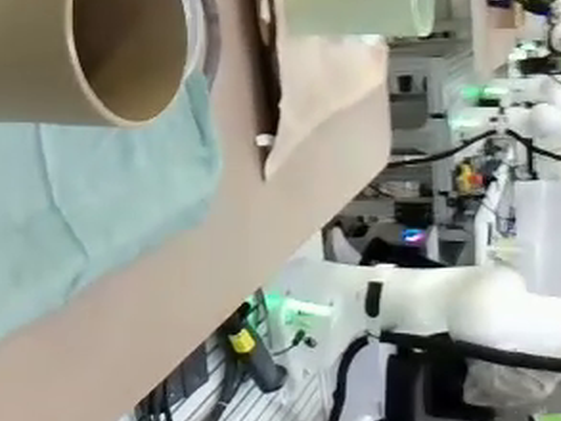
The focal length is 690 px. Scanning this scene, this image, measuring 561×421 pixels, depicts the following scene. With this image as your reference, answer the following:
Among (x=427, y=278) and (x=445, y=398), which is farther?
(x=445, y=398)

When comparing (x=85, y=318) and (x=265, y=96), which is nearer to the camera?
(x=85, y=318)

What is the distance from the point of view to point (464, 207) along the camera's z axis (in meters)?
2.629

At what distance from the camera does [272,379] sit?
1.031 metres

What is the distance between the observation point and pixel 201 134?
61.6 cm

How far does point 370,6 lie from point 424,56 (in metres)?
1.839

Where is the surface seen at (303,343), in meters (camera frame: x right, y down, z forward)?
(0.038, 0.223, 1.148)

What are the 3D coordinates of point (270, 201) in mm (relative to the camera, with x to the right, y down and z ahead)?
(-11, -10, 796)

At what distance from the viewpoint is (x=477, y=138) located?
252.3cm

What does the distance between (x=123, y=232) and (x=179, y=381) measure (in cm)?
39.5

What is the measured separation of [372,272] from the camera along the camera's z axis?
1115 mm

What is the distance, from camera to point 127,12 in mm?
333

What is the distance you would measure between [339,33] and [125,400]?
1.554ft

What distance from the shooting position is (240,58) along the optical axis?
714 mm

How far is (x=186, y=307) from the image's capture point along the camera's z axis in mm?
643

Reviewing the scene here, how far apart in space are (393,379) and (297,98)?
2049mm

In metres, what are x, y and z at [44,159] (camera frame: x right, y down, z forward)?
(-0.162, -0.035, 0.460)

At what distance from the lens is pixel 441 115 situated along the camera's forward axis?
2450mm

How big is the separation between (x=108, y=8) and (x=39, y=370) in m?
0.265

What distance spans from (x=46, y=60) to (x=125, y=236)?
0.262 metres

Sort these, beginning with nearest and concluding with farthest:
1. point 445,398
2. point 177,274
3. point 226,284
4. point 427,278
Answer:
point 177,274, point 226,284, point 427,278, point 445,398

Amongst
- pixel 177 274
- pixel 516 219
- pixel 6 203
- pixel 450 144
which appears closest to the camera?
pixel 6 203

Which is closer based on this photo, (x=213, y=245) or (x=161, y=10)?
(x=161, y=10)
